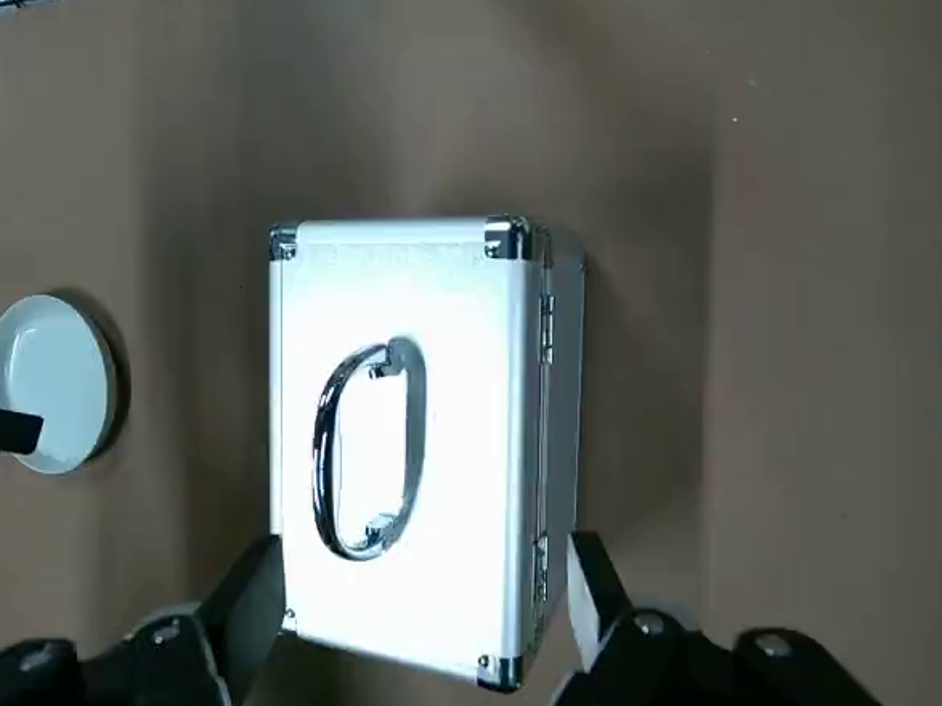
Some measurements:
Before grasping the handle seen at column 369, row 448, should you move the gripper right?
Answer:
No
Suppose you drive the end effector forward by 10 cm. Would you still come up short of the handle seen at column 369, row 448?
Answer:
Yes
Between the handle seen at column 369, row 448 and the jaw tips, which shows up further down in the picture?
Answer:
The jaw tips
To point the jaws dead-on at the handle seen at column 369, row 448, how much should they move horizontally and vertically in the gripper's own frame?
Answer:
Left: 4.3 cm, down: 2.9 cm
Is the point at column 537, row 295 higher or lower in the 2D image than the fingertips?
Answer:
Higher
